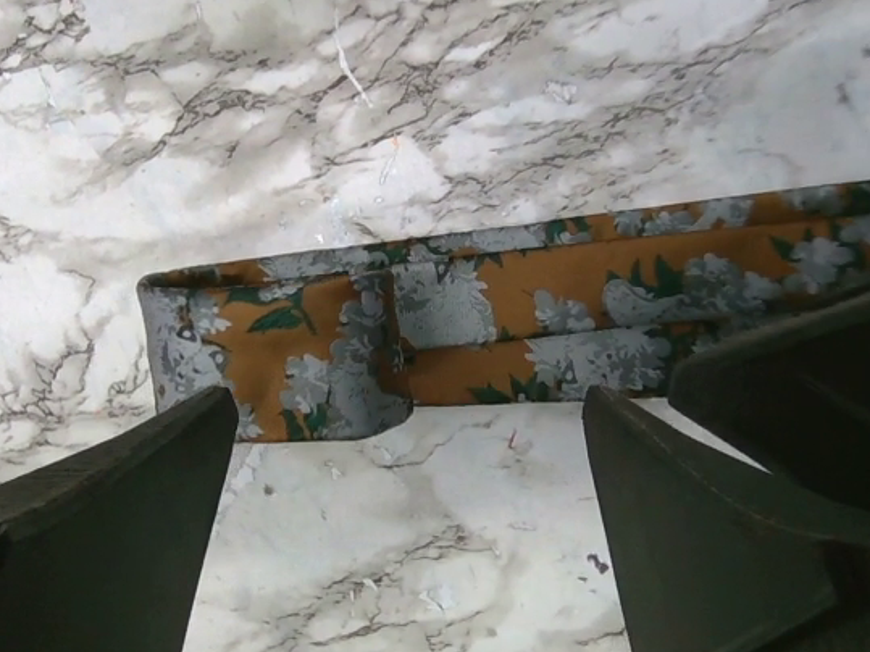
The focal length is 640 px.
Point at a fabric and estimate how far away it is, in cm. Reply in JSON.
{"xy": [326, 344], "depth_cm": 19.2}
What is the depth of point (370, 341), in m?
0.195
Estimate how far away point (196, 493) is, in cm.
12.6
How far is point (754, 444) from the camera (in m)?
0.142
